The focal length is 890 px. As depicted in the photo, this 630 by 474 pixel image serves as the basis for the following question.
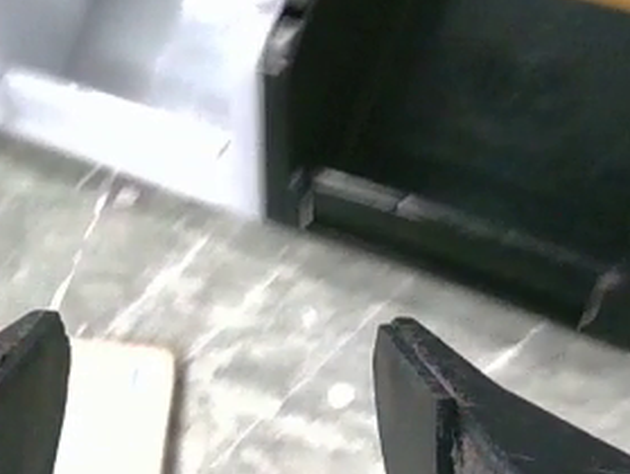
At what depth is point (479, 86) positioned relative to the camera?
0.307 meters

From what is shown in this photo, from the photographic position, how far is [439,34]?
0.313m

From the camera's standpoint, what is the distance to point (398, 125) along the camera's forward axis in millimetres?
313

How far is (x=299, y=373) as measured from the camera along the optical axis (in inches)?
12.34

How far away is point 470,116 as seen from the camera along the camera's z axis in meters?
0.307

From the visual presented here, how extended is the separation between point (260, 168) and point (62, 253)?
0.111 meters

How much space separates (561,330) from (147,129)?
150 mm

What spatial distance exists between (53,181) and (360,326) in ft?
0.450

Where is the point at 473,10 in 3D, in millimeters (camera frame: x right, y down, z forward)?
(54, -79, 311)

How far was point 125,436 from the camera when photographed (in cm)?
32.3

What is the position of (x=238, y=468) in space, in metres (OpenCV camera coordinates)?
(-0.028, 0.082, 0.314)

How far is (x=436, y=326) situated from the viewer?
30.3 cm

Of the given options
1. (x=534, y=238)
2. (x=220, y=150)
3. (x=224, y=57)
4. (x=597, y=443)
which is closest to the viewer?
(x=597, y=443)

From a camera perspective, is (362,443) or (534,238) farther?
(362,443)

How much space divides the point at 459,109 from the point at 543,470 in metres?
0.237

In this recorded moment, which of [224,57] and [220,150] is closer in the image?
[220,150]

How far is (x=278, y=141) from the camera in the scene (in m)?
0.267

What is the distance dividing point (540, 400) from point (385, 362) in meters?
0.168

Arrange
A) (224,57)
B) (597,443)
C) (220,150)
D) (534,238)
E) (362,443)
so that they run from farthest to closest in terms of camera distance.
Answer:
1. (224,57)
2. (362,443)
3. (220,150)
4. (534,238)
5. (597,443)

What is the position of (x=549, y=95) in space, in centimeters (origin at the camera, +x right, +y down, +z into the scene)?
(7.8, -4.7, 30.1)

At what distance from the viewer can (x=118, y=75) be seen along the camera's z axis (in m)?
0.344

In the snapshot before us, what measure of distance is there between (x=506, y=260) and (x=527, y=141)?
0.061m
